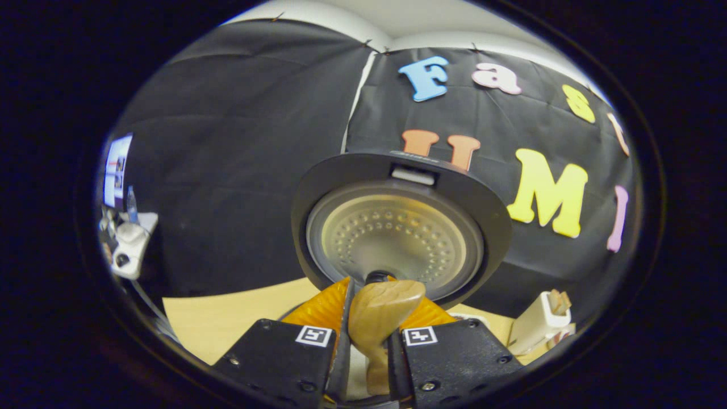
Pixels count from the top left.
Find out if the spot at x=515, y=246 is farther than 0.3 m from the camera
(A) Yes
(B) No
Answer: A
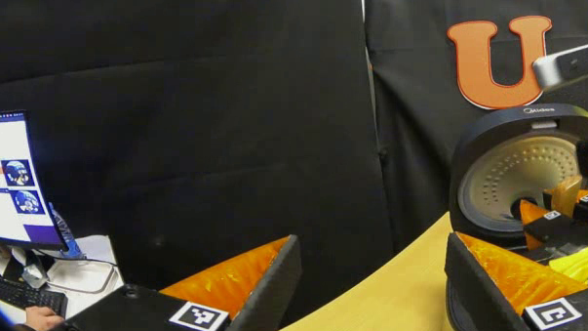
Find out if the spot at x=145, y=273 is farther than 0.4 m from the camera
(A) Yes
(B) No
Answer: A
